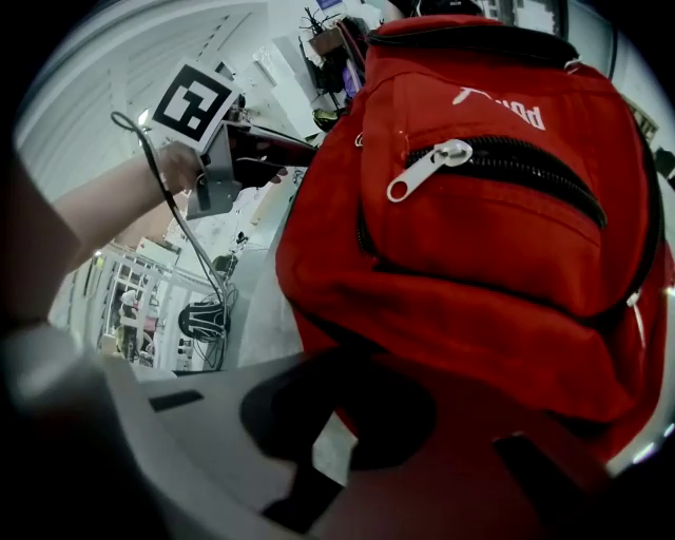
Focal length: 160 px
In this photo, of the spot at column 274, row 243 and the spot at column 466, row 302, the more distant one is the spot at column 274, row 243.
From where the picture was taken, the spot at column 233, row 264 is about 186.6 centimetres away.
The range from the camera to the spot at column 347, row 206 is 13.0 centimetres.
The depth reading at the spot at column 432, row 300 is 7.5 centimetres.
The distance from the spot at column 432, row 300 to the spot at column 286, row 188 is 240.0 centimetres.
